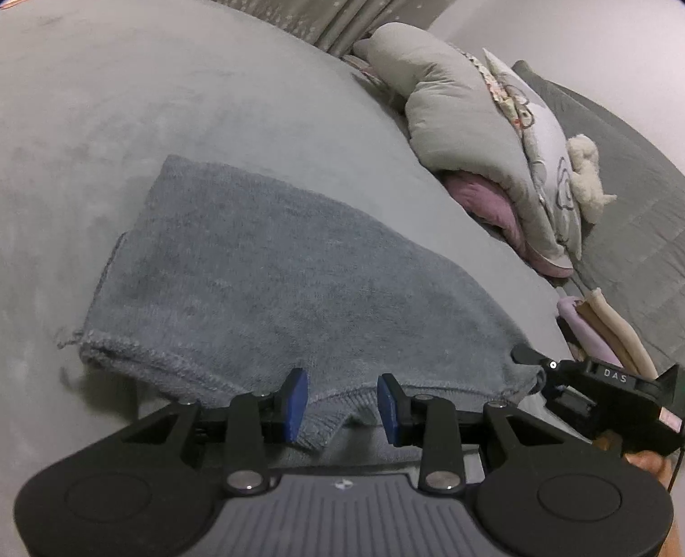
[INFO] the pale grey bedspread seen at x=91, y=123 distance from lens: 19.3 cm.
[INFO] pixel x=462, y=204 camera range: 67.7 cm.
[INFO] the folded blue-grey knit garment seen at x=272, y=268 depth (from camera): 18.0 cm.
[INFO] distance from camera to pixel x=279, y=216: 20.4 cm.
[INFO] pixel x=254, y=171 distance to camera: 28.4 cm.
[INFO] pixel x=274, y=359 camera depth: 15.3 cm.
